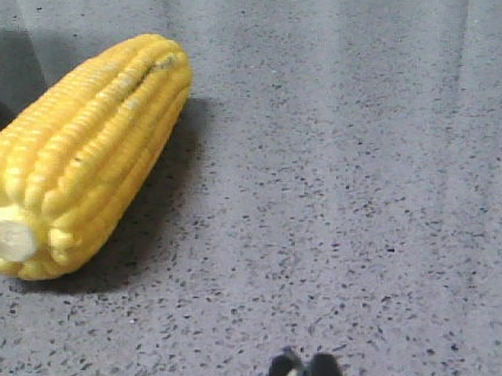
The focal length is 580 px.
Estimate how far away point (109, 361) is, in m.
0.17
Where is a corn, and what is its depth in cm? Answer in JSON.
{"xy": [44, 194], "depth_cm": 17.4}
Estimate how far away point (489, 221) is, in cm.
22.5
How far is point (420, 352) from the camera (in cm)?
17.3
